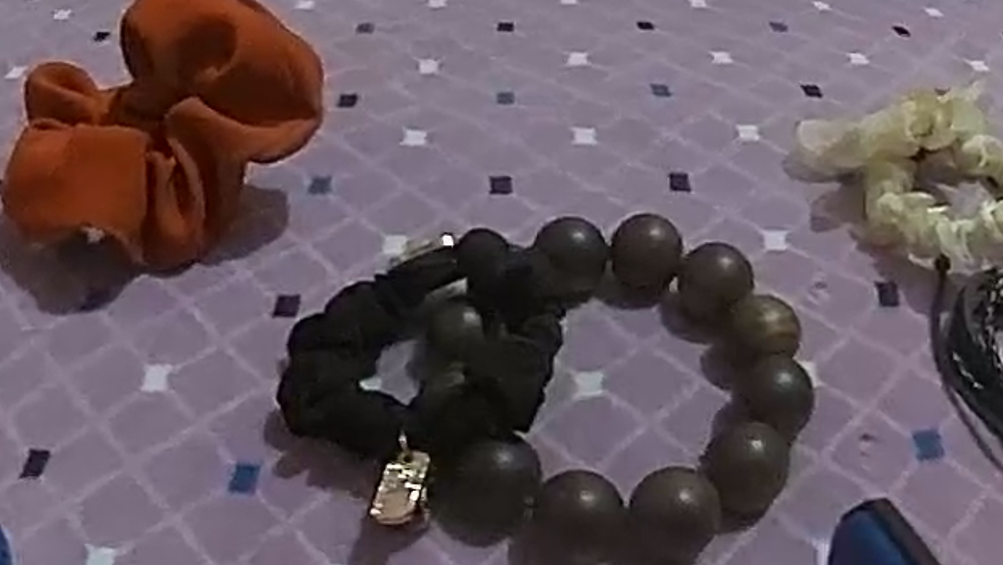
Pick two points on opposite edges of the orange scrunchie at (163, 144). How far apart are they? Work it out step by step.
Actual size ≈ 8.5 cm
Edges: (48, 246), (256, 2)
Size in pixels = √((256 - 48)² + (246 - 2)²) = 321 px
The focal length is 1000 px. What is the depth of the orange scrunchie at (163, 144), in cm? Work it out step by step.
Depth = focal length · actual size / size in pixels = 1000 · 8.5 / 321 = 26.5 cm
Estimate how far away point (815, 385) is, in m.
0.221
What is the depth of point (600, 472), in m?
0.210
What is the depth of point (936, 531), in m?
0.187
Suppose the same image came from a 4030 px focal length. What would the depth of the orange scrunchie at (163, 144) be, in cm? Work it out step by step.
Depth = focal length · actual size / size in pixels = 4030 · 8.5 / 321 = 106.7 cm
